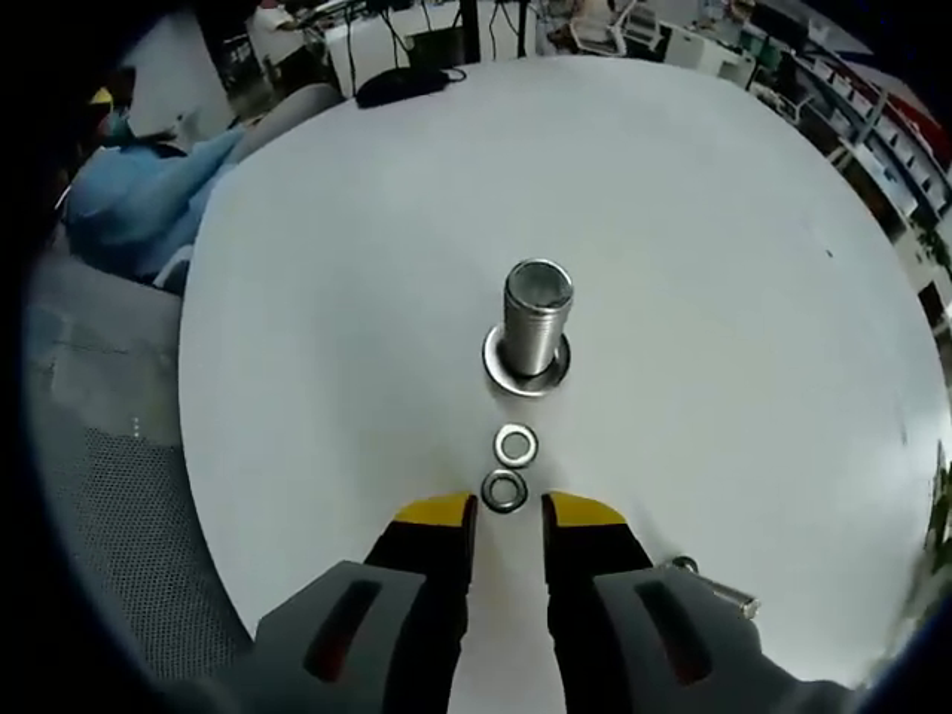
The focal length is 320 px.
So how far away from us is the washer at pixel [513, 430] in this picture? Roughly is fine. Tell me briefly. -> Measured from the camera, the washer at pixel [513, 430] is 13 cm away.
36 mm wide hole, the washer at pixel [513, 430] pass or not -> Yes.
